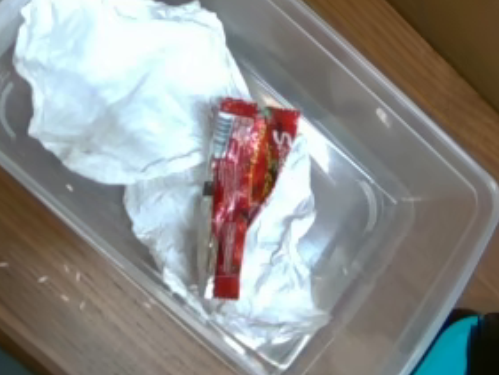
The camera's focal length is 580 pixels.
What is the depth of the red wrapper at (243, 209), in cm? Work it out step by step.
True size ≈ 13.4 cm
Edge pixels: (231, 299), (259, 104)
Size in pixels = √((259 − 231)² + (299 − 104)²) = 197 px
Distance = focal length × true size / size in pixels = 580 × 13.4 / 197 = 39.5 cm
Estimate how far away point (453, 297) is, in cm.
34.0
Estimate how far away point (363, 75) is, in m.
0.361
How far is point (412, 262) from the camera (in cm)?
41.7
